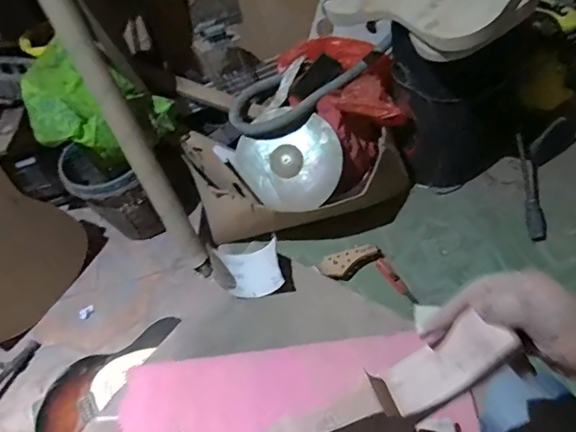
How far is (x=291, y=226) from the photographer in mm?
1391

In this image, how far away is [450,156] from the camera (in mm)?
1387

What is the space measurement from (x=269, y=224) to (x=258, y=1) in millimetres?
746

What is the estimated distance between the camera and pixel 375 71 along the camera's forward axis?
1400mm

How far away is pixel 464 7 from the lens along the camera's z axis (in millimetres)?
1001

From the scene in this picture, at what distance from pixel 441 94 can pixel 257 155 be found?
512 mm

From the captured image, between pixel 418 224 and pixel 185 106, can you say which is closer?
pixel 418 224

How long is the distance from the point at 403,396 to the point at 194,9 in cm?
151.2

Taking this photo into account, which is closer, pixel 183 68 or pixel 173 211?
pixel 173 211

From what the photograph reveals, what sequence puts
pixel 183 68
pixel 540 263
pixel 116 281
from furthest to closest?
1. pixel 183 68
2. pixel 116 281
3. pixel 540 263

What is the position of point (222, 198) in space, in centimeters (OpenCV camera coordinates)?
(-17.1, -4.5, 136.4)

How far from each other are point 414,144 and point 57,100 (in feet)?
3.018

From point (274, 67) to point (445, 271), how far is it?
0.789m

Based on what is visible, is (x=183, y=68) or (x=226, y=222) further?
(x=183, y=68)

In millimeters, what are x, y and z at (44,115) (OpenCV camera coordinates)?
(-571, -234, 1264)

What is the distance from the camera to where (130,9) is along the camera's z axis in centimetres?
154.0

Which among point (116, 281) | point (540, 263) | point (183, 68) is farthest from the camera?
point (183, 68)

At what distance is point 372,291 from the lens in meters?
1.315

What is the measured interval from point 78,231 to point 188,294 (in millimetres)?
354

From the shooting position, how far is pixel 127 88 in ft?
4.587

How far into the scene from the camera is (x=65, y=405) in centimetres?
119.5

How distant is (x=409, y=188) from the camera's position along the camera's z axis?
1454 millimetres

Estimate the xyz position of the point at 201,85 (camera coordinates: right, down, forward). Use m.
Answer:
(-0.246, -0.380, 1.511)
